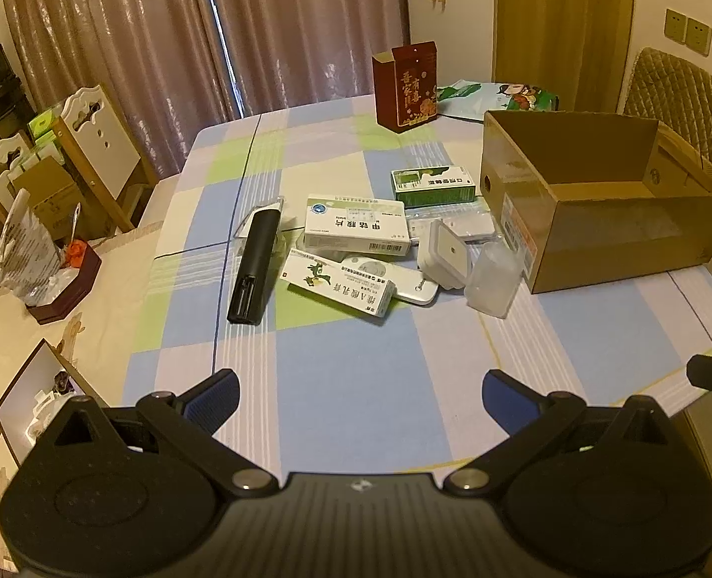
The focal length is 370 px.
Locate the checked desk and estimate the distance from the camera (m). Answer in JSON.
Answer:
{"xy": [360, 362], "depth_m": 0.357}

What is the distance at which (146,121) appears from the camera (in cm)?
142.9

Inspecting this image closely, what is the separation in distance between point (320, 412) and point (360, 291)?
0.417ft

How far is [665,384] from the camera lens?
279mm

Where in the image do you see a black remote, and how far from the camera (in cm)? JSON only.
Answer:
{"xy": [255, 265], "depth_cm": 42.1}

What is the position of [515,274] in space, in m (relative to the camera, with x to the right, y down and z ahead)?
(0.186, -0.016, 0.404)

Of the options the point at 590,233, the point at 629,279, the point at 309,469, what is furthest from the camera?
the point at 629,279

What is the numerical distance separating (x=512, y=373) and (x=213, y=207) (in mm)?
497

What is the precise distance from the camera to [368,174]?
1.875 ft

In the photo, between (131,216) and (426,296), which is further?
(131,216)

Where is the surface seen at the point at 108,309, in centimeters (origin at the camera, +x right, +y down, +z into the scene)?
(-64.1, 5.7, 81.0)

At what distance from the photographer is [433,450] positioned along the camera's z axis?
0.291 meters

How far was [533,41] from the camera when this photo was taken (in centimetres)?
72.9

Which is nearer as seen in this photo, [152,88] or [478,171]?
[478,171]

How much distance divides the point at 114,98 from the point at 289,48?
856 mm

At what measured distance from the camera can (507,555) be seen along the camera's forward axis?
41 millimetres

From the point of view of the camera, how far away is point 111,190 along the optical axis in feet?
3.305

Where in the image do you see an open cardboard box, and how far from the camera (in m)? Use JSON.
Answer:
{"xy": [619, 234], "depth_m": 0.317}

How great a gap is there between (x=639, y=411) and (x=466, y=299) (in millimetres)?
323

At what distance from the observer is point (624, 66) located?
0.772 m
